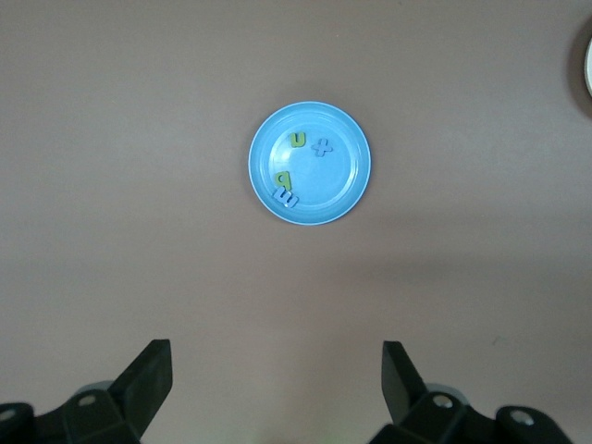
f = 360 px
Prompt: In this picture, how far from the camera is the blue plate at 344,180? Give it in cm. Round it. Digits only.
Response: 60

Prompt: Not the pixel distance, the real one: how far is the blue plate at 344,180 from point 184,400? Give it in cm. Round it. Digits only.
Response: 51

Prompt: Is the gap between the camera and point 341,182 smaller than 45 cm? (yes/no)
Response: no

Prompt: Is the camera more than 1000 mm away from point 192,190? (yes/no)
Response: no

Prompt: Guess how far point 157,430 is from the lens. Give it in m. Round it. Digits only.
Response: 0.70

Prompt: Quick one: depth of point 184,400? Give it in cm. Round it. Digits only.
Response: 68

